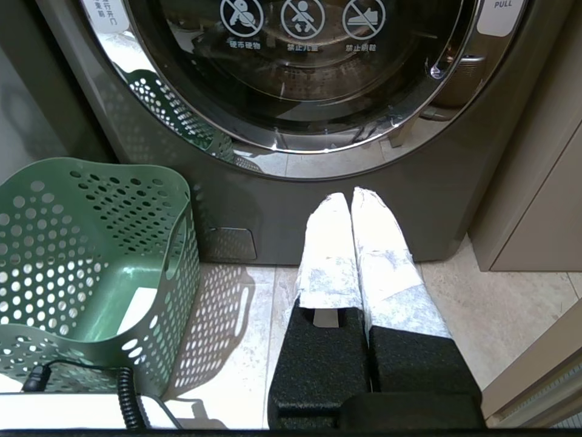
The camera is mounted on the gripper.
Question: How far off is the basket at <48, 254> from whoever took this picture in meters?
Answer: About 0.746m.

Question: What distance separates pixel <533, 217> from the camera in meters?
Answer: About 0.706m.

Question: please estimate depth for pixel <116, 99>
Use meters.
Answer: About 0.589m.

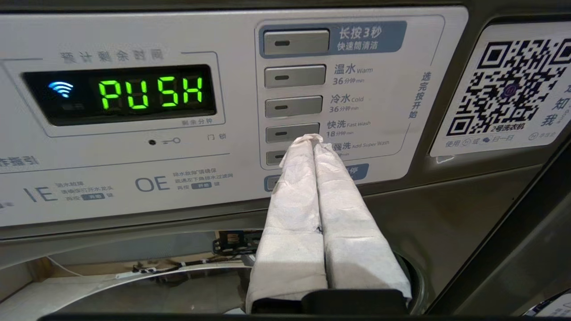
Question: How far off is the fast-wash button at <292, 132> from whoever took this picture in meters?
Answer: About 0.141m.

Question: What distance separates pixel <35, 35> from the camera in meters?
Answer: About 0.096m.

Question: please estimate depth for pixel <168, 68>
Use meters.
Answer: About 0.111m.

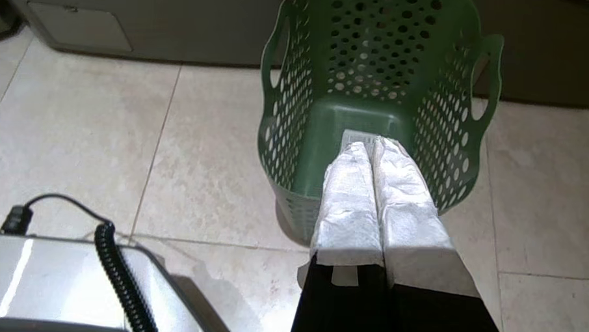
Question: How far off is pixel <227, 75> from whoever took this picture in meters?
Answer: About 0.927m.

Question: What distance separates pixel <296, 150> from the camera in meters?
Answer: About 0.772m.

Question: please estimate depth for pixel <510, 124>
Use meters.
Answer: About 0.869m.

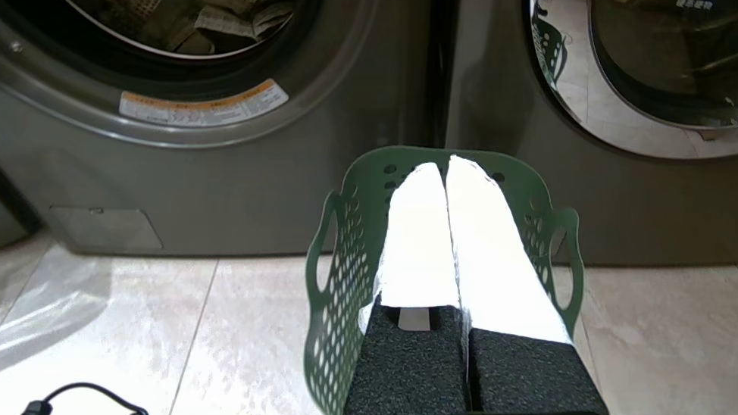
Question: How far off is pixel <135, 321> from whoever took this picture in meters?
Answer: About 0.874m.

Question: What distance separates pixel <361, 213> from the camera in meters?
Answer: About 0.728m.

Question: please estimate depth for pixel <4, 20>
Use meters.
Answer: About 0.629m.

